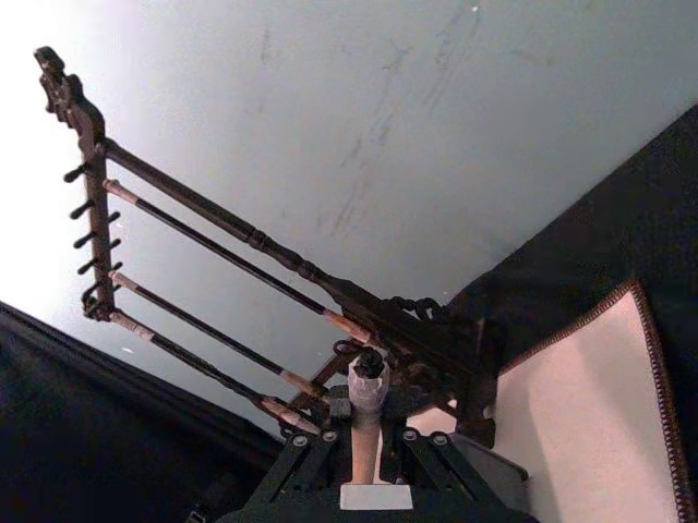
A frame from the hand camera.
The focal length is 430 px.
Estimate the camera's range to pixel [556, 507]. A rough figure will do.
approx. 205 mm
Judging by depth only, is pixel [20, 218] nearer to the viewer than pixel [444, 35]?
no
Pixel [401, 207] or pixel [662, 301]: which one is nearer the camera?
pixel [662, 301]
